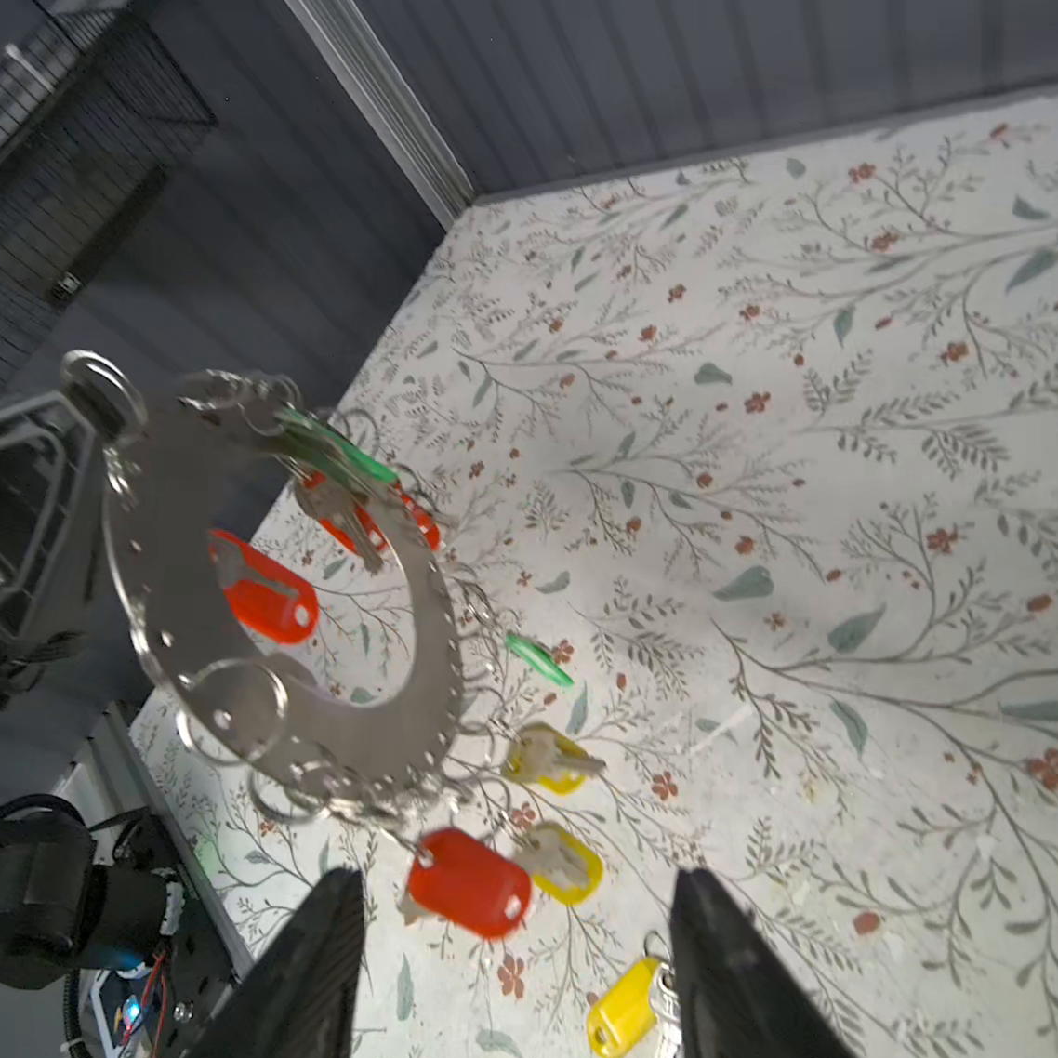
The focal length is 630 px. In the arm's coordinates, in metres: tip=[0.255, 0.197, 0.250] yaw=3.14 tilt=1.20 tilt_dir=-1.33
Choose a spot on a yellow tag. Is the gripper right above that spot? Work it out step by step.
Yellow tag: at (621, 1016)
Spot straight below the gripper: (818, 997)
Error right in the image ~ -0.089 m
Error up in the image ~ -0.003 m
Image right, in the arm's axes = (cos(yaw), sin(yaw)) = (cos(3.14), sin(3.14)) = (-1.000, 0.002)
Image up, in the arm's axes = (-sin(yaw), cos(yaw)) = (-0.002, -1.000)
Move = error right * image right + error up * image up = -0.089 * (-1.000, 0.002) + (-0.003) * (-0.002, -1.000) = (0.089, 0.003) m
New position = tip + move = (0.255, 0.197) + (0.089, 0.003) = (0.344, 0.200) m
Distance to move = sqrt(0.089**2 + 0.003**2) = 0.089 m
Lined up (within 0.02 m)? 0.089 >= 0.02, so no
